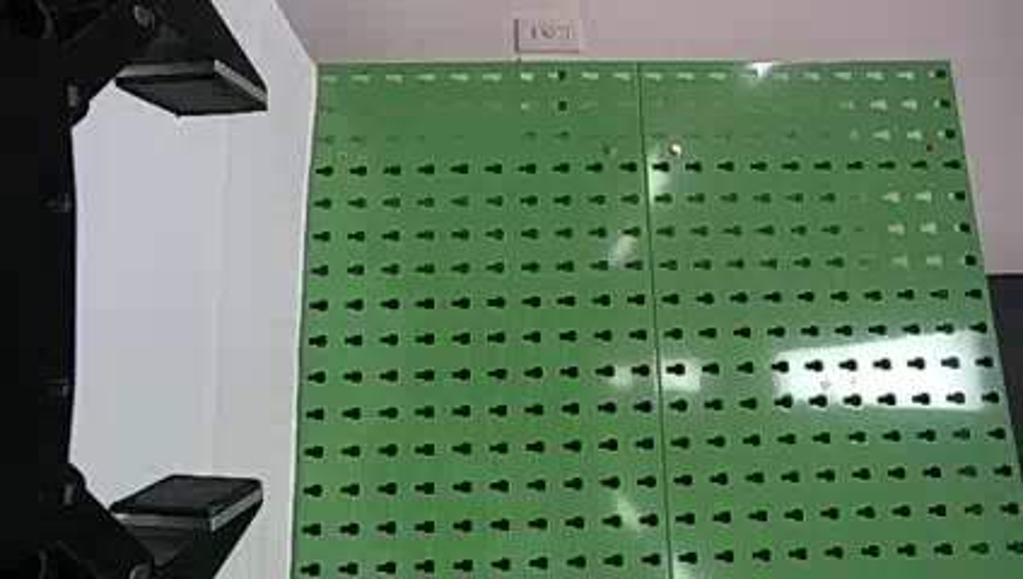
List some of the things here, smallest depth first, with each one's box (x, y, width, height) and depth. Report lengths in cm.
- green metal pegboard: [294, 63, 729, 516]; 74.3 cm
- white wall outlet: [516, 19, 68, 34]; 91.0 cm

